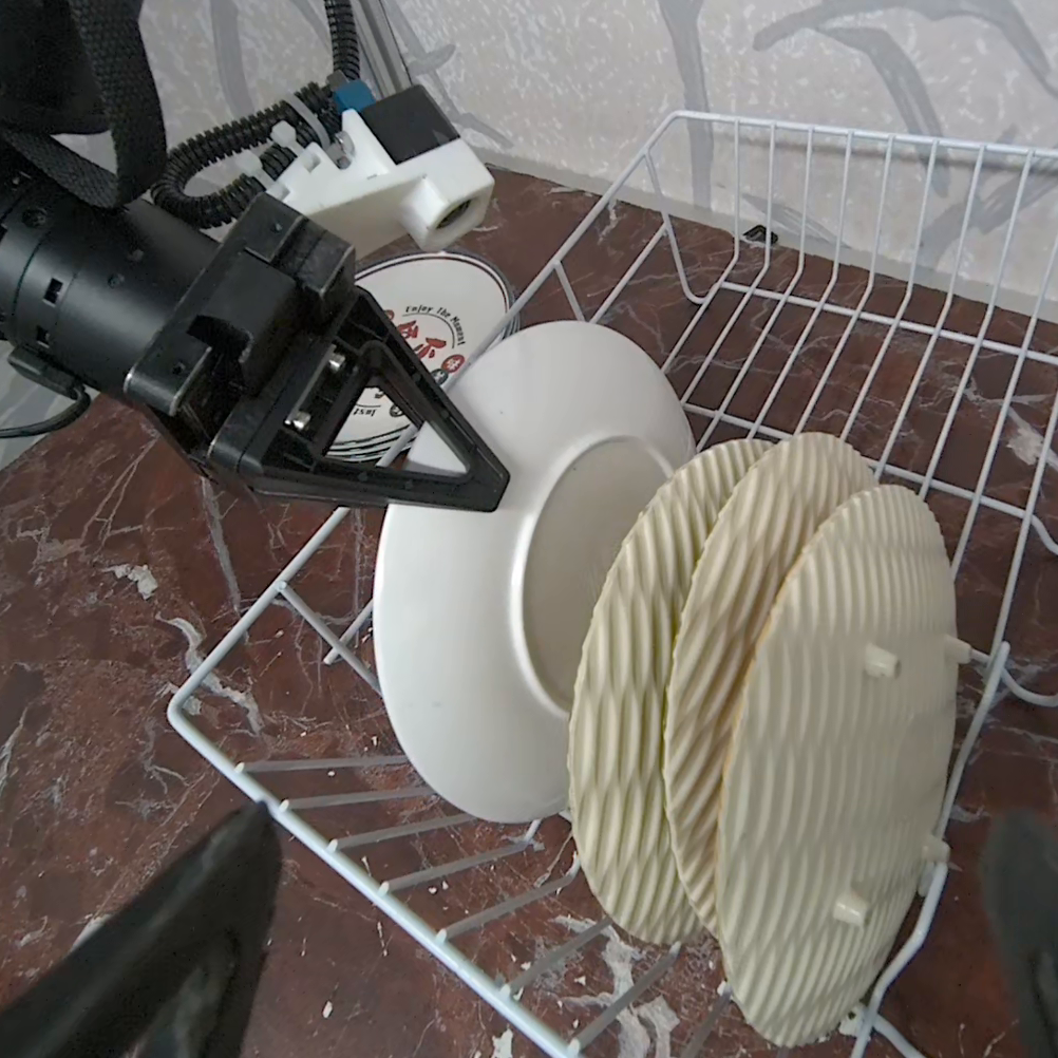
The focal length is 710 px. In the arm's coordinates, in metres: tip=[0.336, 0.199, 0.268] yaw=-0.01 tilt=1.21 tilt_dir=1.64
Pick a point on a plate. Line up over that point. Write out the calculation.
Plate: pixel (628, 650)
Spot straight below the gripper: (727, 996)
Error right in the image: about -0.020 m
Error up in the image: about 0.078 m
Image right, in the arm's axes = (cos(yaw), sin(yaw)) = (cos(-0.01), sin(-0.01)) = (1.000, -0.010)
Image up, in the arm's axes = (-sin(yaw), cos(yaw)) = (0.010, 1.000)
Move = error right * image right + error up * image up = -0.020 * (1.000, -0.010) + 0.078 * (0.010, 1.000) = (-0.019, 0.078) m
Goal = tip + move = (0.336, 0.199) + (-0.019, 0.078) = (0.317, 0.277) m
Length of the move = sqrt((-0.019)^2 + 0.078^2) = 0.080 m
Lined up before moving (within 0.02 m)? 0.080 >= 0.02, so no
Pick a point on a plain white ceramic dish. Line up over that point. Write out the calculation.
Plain white ceramic dish: pixel (488, 584)
Spot straight below the gripper: (727, 996)
Error right in the image: about -0.072 m
Error up in the image: about 0.108 m
Image right, in the arm's axes = (cos(yaw), sin(yaw)) = (cos(-0.01), sin(-0.01)) = (1.000, -0.010)
Image up, in the arm's axes = (-sin(yaw), cos(yaw)) = (0.010, 1.000)
Move = error right * image right + error up * image up = -0.072 * (1.000, -0.010) + 0.108 * (0.010, 1.000) = (-0.071, 0.109) m
Goal = tip + move = (0.336, 0.199) + (-0.071, 0.109) = (0.265, 0.308) m
Length of the move = sqrt((-0.071)^2 + 0.109^2) = 0.130 m
Lined up before moving (within 0.02 m)? 0.130 >= 0.02, so no
